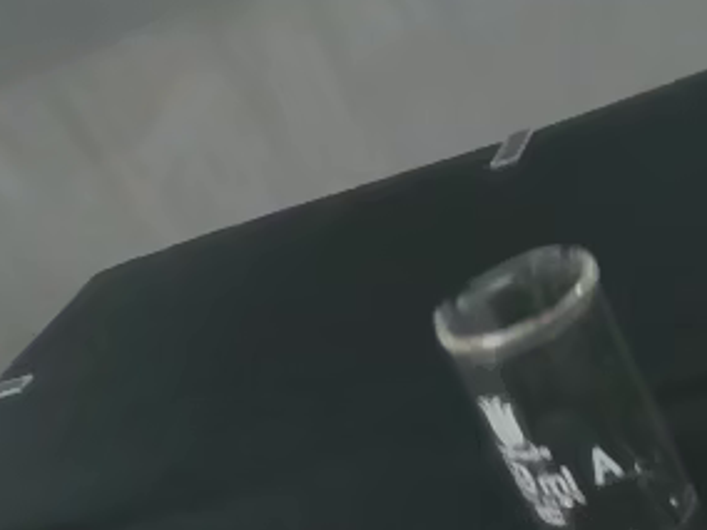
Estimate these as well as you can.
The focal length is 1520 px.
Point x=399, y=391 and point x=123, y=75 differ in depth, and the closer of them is point x=399, y=391.
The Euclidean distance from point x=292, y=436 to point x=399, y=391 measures 2 inches.
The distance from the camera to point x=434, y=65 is 70 inches.
